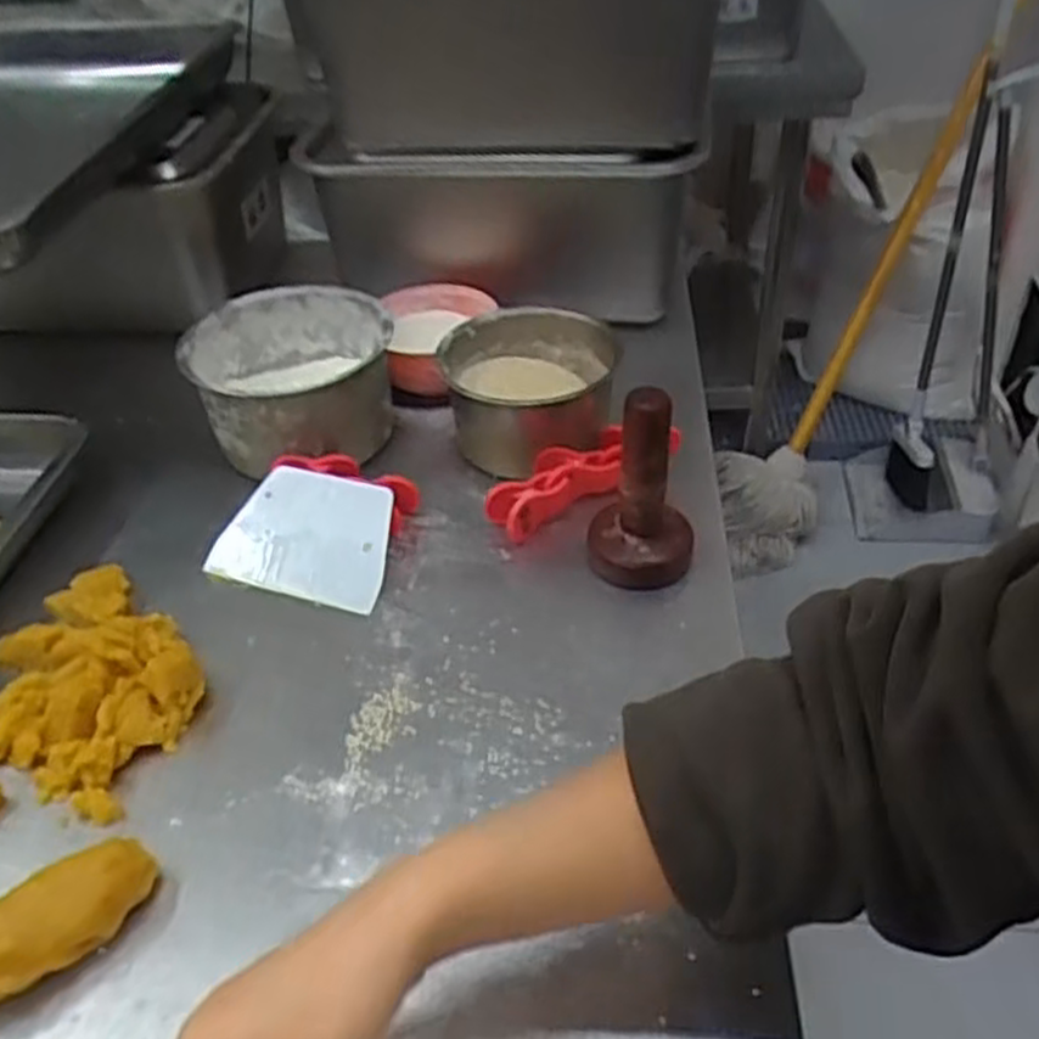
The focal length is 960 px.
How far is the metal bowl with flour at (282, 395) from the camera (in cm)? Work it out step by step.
Endpoints: (178, 369), (388, 369)
Physical span ≈ 15.9 cm
Apparent span = 388 - 178 = 210 px
Depth = focal length × physical span / apparent span = 960 × 15.9 / 210 = 72.7 cm
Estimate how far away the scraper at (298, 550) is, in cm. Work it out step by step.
Endpoints: (218, 536), (384, 579)
Physical span ≈ 11.4 cm
Apparent span = √((384 - 218)² + (579 - 536)²) = 171 px
Depth = focal length × physical span / apparent span = 960 × 11.4 / 171 = 64.0 cm
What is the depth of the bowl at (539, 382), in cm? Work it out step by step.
Endpoints: (436, 355), (619, 355)
Physical span ≈ 13.7 cm
Apparent span = 619 - 436 = 183 px
Depth = focal length × physical span / apparent span = 960 × 13.7 / 183 = 71.9 cm
